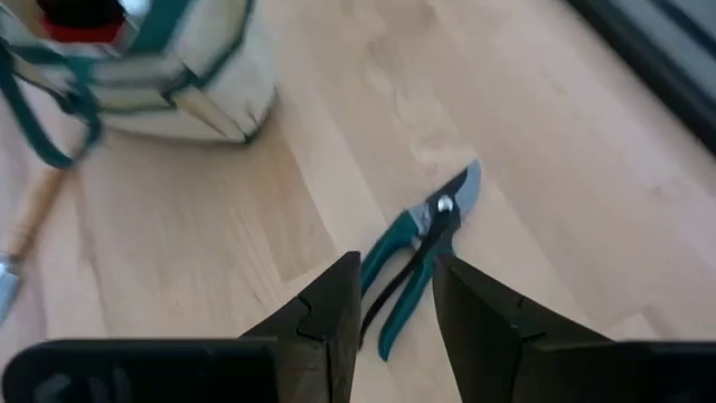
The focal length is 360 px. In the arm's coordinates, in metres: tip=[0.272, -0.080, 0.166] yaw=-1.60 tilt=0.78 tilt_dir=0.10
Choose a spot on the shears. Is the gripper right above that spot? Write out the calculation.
Shears: at (423, 252)
Spot straight below the gripper: (403, 317)
Error right in the picture: about 0.017 m
Error up in the picture: about 0.046 m
Picture right, in the arm's axes = (cos(yaw), sin(yaw)) = (cos(-1.60), sin(-1.60)) = (-0.029, -1.000)
Picture up, in the arm's axes = (-sin(yaw), cos(yaw)) = (1.000, -0.029)
Move = error right * picture right + error up * picture up = 0.017 * (-0.029, -1.000) + 0.046 * (1.000, -0.029) = (0.046, -0.018) m
Goal = tip + move = (0.272, -0.080) + (0.046, -0.018) = (0.318, -0.098) m
Distance to move = sqrt(0.046^2 + (-0.018)^2) = 0.049 m
Lined up (within 0.02 m)? 0.049 >= 0.02, so no
